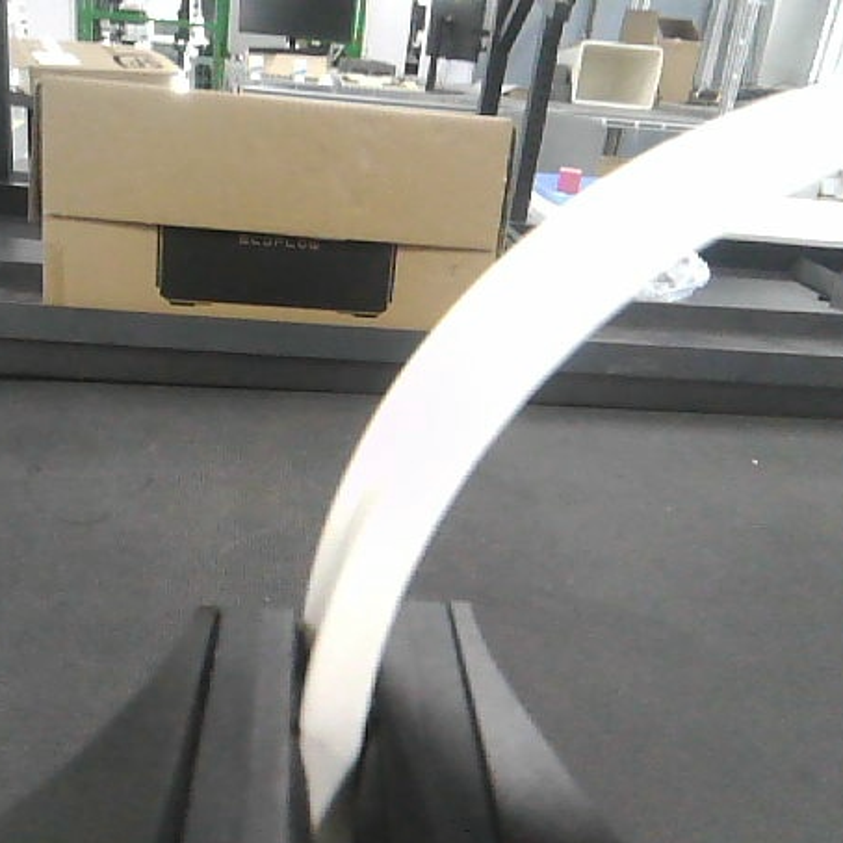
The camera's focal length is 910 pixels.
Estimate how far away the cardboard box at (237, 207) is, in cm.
88.8
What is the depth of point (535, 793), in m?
0.076
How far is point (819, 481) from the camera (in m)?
0.875
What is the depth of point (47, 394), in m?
0.895
